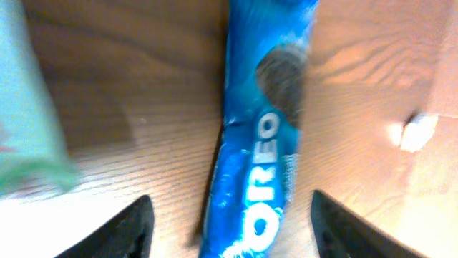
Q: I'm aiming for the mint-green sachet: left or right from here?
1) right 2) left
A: 2)
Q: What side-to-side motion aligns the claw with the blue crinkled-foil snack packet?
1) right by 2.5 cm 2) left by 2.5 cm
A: 1)
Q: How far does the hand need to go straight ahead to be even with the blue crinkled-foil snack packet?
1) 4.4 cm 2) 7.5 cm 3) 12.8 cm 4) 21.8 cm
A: 2)
